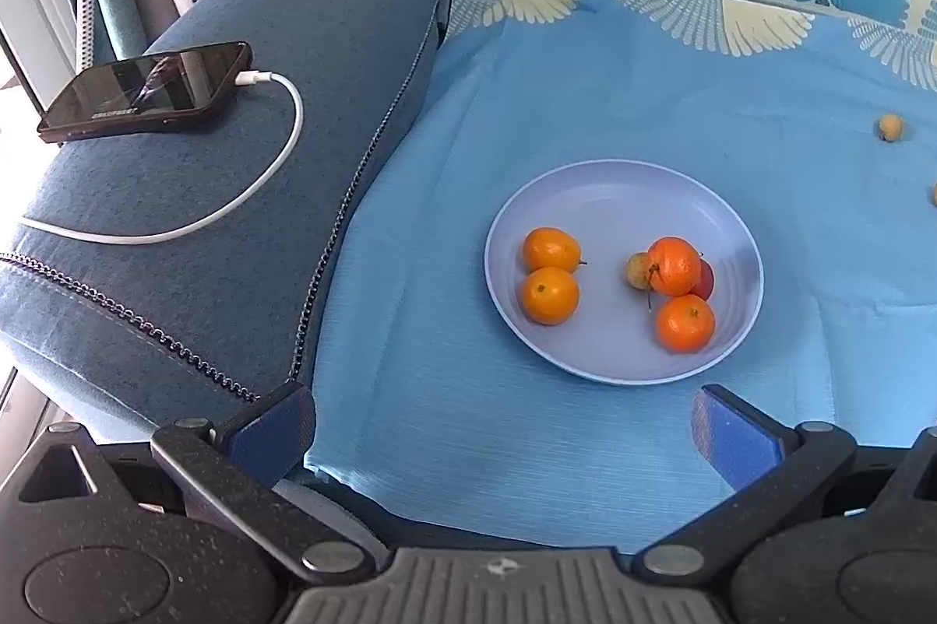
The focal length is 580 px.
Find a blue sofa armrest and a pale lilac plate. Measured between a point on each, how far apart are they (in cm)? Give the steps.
Blue sofa armrest: at (335, 5), depth ≈ 42.4 cm
Pale lilac plate: at (616, 205), depth ≈ 43.7 cm
Difference in the image plane ≈ 27.5 cm
Depth difference = 43.7 − 42.4 = 1.3 cm
Straight-line distance = √(difference in the image plane² + depth difference²) = √(27.5² + 1.3²) = 27.5 cm
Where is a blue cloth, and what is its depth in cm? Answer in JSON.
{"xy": [902, 310], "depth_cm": 36.8}
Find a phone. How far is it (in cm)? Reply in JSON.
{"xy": [179, 89], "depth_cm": 30.2}
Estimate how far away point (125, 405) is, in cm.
22.0
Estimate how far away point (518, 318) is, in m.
0.37
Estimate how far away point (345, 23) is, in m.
0.42
